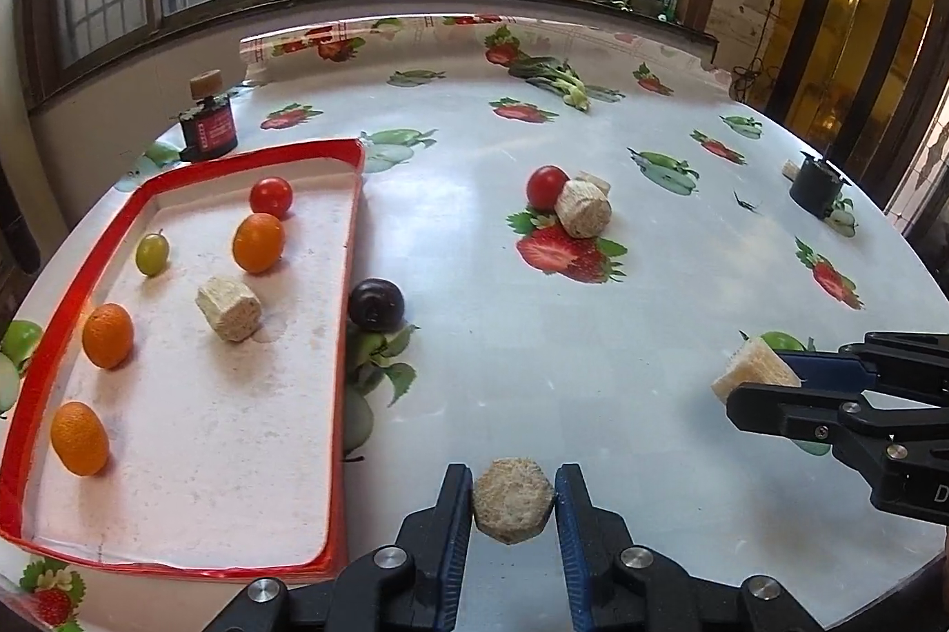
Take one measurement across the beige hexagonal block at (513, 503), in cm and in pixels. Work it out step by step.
Real size ≈ 2.4 cm
Endpoints: (513, 457), (513, 544)
Size in the image = 544 - 457 = 87 px
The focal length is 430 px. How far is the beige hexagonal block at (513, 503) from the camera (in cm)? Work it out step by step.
Depth = focal length * real size / size in the image = 430 * 2.4 / 87 = 11.9 cm
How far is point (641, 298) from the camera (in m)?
0.25
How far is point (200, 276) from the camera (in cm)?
21.1
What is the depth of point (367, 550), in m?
0.14
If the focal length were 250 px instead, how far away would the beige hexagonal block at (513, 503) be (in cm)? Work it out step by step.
Depth = focal length * real size / size in the image = 250 * 2.4 / 87 = 6.9 cm
